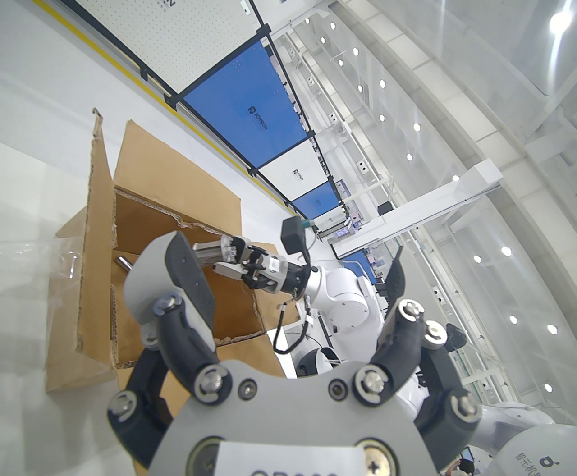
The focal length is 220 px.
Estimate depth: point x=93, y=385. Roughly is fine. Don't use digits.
twenty-nine centimetres
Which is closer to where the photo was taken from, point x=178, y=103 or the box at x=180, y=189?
the box at x=180, y=189
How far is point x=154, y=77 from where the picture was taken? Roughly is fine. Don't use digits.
one hundred eighty centimetres
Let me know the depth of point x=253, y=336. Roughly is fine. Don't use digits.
forty-three centimetres
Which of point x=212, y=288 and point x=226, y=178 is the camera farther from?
point x=226, y=178
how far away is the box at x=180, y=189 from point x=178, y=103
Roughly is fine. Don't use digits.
two hundred forty-one centimetres
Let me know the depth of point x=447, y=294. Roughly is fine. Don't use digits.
seven hundred seventy-two centimetres
